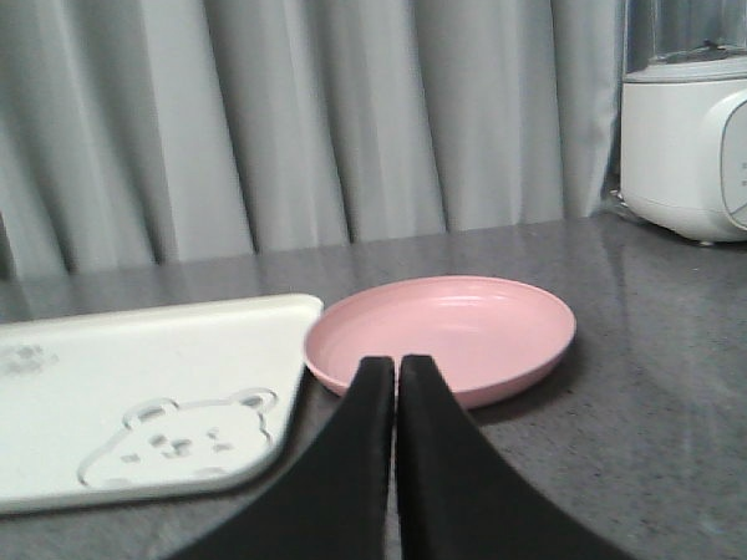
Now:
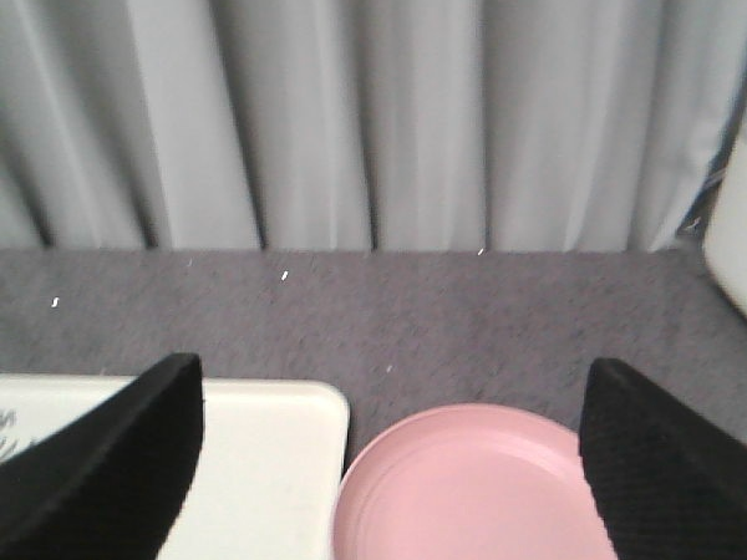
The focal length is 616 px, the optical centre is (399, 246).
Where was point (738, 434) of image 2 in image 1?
[654, 285]
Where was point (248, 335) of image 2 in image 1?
[241, 292]
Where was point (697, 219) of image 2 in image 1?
[616, 177]
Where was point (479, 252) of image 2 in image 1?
[441, 233]
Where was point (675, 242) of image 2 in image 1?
[602, 203]
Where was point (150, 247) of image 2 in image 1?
[159, 262]
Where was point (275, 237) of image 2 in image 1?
[266, 242]
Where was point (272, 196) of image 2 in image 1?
[261, 206]
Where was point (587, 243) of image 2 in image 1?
[530, 215]
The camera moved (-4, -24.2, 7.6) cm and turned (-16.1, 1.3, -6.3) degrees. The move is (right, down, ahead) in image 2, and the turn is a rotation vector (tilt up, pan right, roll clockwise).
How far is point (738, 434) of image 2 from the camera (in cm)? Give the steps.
Match in image 1: (654, 285)
Lens distortion: small
With the camera's turn undone = (654, 285) rotated by (16.1, -1.3, 6.3) degrees = (645, 138)
Shift in y = 138 - 434 = -296 px
Pixels from centre = 138 - 246 = -108 px
Depth = (focal length * move down - pixels from centre * move ahead) / shift = (616 * (-24.2) - (-108) * 7.6) / (-296) = (-14907.2 - (-820.8)) / (-296) = -14086.4 / (-296) = 47.6 cm
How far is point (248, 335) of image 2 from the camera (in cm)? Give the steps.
Match in image 1: (241, 292)
Lens distortion: small
With the camera's turn undone = (241, 292) rotated by (16.1, -1.3, 6.3) degrees = (228, 98)
Shift in y = 98 - 335 = -237 px
Pixels from centre = 98 - 246 = -148 px
Depth = (focal length * move down - pixels from centre * move ahead) / shift = (616 * (-24.2) - (-148) * 7.6) / (-237) = (-14907.2 - (-1124.8)) / (-237) = -13782.4 / (-237) = 58.2 cm
